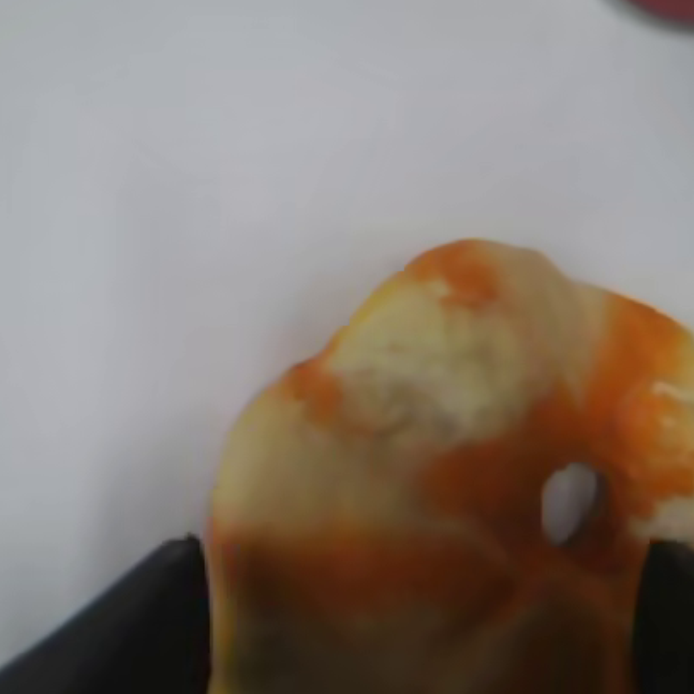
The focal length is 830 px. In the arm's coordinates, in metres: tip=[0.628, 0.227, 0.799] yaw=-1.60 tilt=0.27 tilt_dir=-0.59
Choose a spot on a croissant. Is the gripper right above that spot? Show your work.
Croissant: pixel (508, 512)
Going straight down, the gripper lands at: (424, 610)
Gap right in the image ≈ 0.014 m
Gap up in the image ≈ 0.013 m
Image right, in the arm's axes = (cos(yaw), sin(yaw)) = (cos(-1.60), sin(-1.60)) = (-0.029, -1.000)
Image up, in the arm's axes = (-sin(yaw), cos(yaw)) = (1.000, -0.029)
Move = gap right × image right + gap up × image up = 0.014 × (-0.029, -1.000) + 0.013 × (1.000, -0.029) = (0.013, -0.014) m
Goal = tip + move = (0.628, 0.227) + (0.013, -0.014) = (0.641, 0.213) m
Distance to move = √(0.013² + (-0.014)²) = 0.019 m
Lined up (within 0.02 m)? 0.019 < 0.02, so yes
